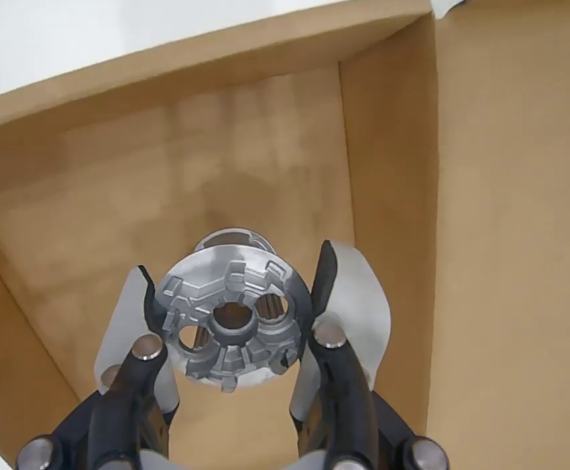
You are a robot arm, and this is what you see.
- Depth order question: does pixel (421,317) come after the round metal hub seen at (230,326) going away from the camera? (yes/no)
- yes
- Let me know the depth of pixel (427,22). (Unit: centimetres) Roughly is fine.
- 9 centimetres
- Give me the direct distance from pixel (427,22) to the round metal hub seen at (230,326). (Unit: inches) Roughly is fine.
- 4 inches
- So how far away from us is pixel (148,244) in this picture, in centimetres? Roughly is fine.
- 17 centimetres
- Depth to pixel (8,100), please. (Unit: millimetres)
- 78 millimetres
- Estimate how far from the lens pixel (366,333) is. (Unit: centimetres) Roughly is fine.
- 9 centimetres
